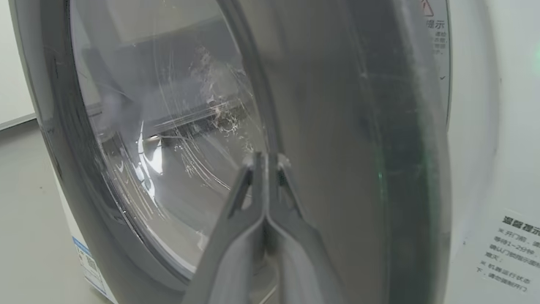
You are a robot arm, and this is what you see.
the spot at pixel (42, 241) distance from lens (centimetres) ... 77
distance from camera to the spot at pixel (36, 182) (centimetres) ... 97
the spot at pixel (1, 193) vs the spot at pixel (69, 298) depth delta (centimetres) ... 28
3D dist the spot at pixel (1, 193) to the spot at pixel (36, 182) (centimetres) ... 9
